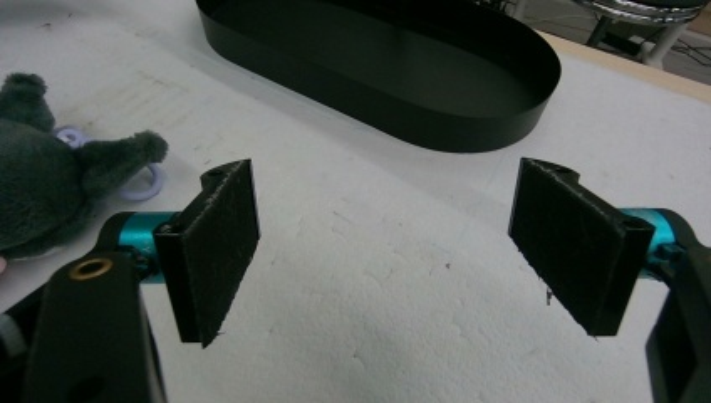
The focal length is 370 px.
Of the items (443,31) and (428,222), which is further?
(443,31)

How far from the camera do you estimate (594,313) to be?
80 mm

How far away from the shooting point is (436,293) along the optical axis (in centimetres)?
17.1

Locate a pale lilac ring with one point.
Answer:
(143, 180)

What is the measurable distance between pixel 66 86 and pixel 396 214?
247 mm

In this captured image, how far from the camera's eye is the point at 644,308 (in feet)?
0.559

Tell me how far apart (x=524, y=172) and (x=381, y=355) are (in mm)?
94

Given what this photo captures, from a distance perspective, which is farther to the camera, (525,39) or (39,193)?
(525,39)

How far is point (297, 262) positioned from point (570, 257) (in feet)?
0.397

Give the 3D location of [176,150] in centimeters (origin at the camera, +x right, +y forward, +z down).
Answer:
(-10.7, 21.9, -3.2)

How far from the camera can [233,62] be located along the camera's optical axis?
279 millimetres

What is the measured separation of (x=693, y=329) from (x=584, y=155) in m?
0.212

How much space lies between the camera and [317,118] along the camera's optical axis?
245mm

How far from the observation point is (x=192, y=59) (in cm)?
28.2

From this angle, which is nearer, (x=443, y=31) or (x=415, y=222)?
(x=415, y=222)

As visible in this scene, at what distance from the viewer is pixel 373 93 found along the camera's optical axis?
0.736 feet

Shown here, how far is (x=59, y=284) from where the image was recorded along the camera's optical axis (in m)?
0.064

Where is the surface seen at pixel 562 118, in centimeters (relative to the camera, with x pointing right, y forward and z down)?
(15.4, 26.7, -6.2)
